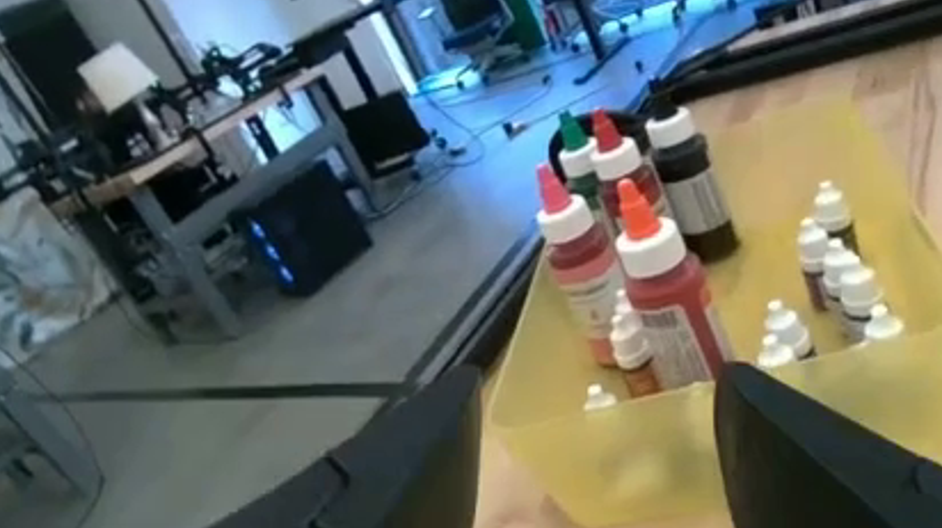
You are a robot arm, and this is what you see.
if the hand moves 77 centimeters straight ahead, does it still fall short of the small dark food coloring bottle at (680, 147)
Answer yes or no.
Answer:
no
how much to move the arm left or right and up or down so it lines up with the yellow plastic bin at (625, 460)
Answer:
2.5 centimeters to the right, then 11.3 centimeters down
How much approach distance remains between the fingertips and the yellow plastic bin at (625, 460)?
Answer:
15.1 centimeters
